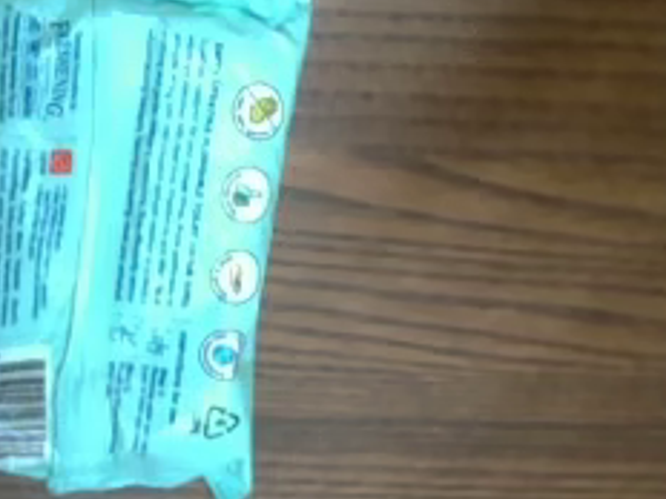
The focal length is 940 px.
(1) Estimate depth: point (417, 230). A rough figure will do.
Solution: ~10 inches
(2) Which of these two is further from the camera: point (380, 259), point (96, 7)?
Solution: Point (380, 259)
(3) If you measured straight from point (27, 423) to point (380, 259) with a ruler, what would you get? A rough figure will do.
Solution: ~4 inches
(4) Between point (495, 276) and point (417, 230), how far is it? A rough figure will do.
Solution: ~1 inch
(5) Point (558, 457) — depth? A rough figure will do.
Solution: ~11 inches
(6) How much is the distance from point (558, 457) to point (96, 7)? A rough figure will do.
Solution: ~7 inches
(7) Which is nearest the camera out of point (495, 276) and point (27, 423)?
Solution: Point (27, 423)
